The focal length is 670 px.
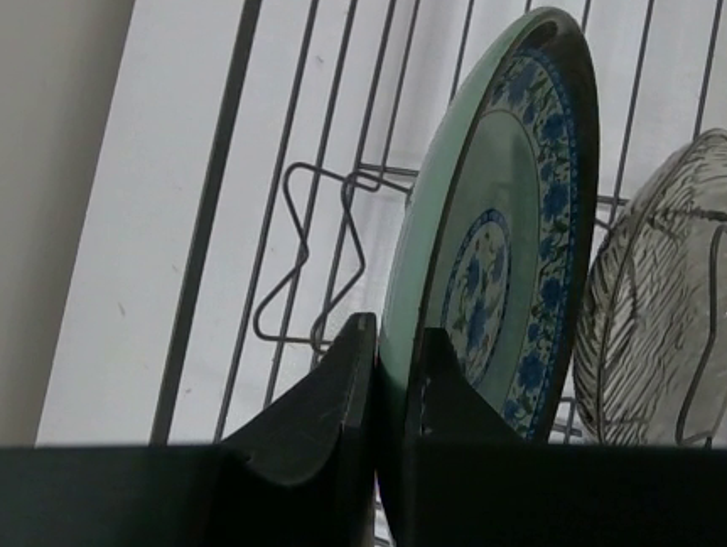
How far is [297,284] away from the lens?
390 mm

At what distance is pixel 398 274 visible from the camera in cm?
11.2

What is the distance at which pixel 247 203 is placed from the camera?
41.1 centimetres

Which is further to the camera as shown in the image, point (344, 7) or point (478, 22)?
point (344, 7)

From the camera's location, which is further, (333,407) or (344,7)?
(344,7)

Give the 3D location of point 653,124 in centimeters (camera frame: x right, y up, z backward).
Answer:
(14.5, 7.5, -31.6)

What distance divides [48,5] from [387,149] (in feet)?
0.795

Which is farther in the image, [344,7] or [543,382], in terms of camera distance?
[344,7]

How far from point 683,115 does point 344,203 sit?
185 millimetres

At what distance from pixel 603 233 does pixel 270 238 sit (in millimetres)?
191

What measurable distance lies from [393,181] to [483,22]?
10.0 centimetres

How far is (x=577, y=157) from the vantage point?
0.207 metres

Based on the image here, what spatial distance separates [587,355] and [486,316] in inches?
1.97

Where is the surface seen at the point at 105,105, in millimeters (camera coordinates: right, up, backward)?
(-178, 117, -474)

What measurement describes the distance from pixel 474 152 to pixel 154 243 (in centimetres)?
32.0

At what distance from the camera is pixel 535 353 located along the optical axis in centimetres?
21.8

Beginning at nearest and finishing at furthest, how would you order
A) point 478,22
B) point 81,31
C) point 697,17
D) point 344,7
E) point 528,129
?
point 528,129 → point 697,17 → point 478,22 → point 344,7 → point 81,31

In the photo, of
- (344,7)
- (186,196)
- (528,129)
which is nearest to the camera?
(528,129)

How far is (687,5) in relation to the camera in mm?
314

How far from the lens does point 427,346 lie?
0.125m

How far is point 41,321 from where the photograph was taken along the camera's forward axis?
0.469 metres

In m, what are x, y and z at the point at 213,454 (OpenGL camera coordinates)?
(-0.008, -0.010, -0.036)

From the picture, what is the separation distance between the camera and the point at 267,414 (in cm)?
9.4
